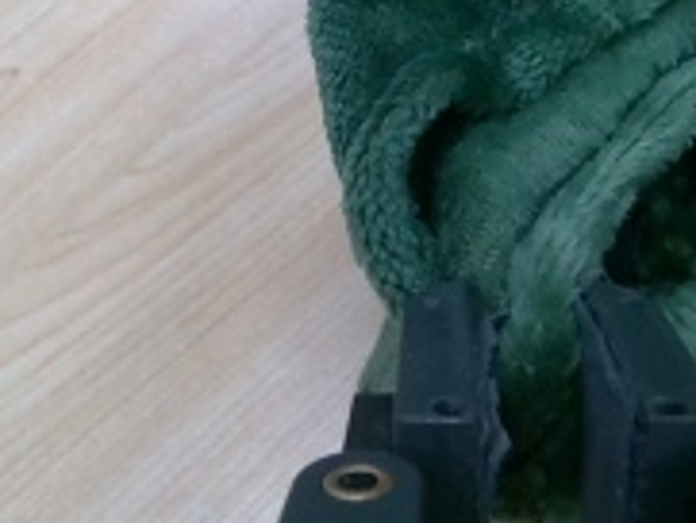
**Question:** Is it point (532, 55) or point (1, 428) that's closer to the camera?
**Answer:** point (532, 55)

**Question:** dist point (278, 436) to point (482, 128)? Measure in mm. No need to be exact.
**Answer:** about 92 millimeters

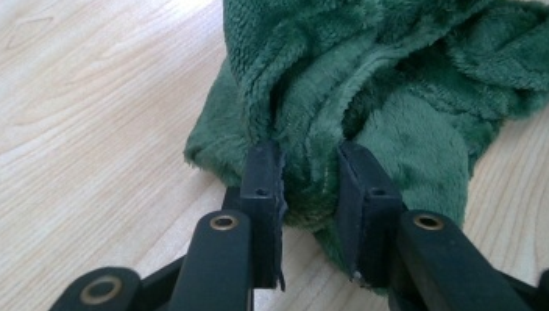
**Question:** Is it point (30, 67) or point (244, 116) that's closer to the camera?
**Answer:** point (244, 116)

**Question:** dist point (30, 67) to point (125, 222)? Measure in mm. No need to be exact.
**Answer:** about 113 millimeters

